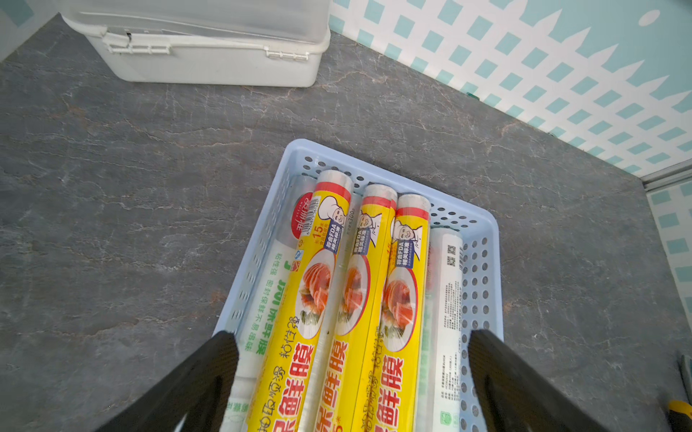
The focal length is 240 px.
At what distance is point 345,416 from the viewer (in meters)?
0.182

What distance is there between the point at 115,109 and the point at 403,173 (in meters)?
0.379

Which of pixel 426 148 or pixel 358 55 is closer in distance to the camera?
pixel 426 148

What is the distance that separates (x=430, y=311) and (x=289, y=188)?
20.3cm

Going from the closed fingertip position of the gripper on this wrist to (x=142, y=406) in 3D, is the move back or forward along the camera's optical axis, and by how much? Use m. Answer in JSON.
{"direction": "back", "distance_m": 0.033}

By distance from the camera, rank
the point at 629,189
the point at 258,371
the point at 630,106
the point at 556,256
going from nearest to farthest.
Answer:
1. the point at 258,371
2. the point at 556,256
3. the point at 630,106
4. the point at 629,189

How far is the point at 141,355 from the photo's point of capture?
218 millimetres

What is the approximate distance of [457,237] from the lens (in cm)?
30.5

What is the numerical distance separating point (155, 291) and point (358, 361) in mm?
206

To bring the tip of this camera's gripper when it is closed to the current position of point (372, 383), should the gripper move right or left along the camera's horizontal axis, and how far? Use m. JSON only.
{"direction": "right", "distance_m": 0.019}

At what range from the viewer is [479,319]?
0.263 metres

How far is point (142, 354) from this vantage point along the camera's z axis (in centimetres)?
21.9

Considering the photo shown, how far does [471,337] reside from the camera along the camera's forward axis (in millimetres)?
93

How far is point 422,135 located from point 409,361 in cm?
32.9

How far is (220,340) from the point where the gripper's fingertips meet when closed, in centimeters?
4.9

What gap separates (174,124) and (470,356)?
36.8 cm

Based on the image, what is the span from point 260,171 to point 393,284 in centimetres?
20.9

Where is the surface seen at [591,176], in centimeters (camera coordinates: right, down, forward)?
(53.0, -6.8, 52.6)

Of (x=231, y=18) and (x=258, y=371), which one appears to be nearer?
(x=258, y=371)

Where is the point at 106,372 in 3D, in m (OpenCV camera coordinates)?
(-0.209, 0.131, 0.208)

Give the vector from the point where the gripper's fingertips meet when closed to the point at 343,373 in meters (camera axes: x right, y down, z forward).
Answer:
(-0.005, 0.073, 0.099)

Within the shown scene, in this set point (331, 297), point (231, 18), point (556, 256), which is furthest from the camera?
point (556, 256)

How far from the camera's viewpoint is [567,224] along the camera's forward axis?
17.67 inches

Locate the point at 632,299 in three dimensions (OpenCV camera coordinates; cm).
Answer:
(50.8, 15.1, 43.2)

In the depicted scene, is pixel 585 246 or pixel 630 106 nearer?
pixel 585 246

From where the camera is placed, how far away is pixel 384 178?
10.43 inches

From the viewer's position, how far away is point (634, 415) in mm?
348
